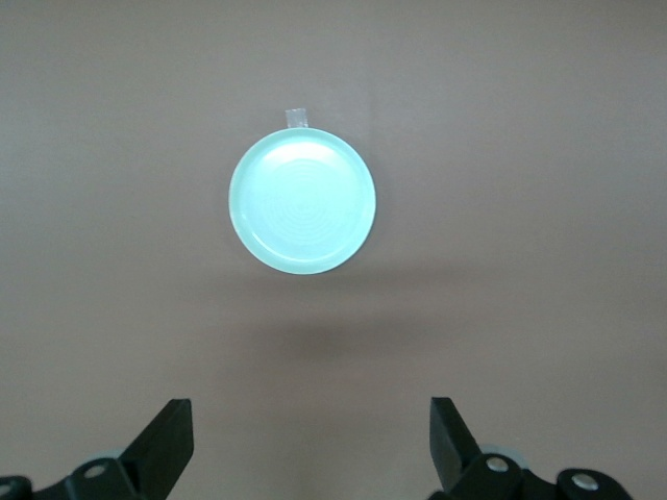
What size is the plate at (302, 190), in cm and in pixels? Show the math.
True size ≈ 18.7 cm
Edge pixels: (229, 201), (375, 201)
Size in the image = 375 - 229 = 146 px
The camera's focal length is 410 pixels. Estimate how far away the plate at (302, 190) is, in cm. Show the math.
Depth = focal length · true size / size in the image = 410 · 18.7 / 146 = 52.5 cm
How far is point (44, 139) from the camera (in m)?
0.514
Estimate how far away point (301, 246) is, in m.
0.533
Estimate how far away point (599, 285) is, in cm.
53.3
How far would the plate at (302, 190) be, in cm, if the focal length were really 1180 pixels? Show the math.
Depth = focal length · true size / size in the image = 1180 · 18.7 / 146 = 151.1 cm
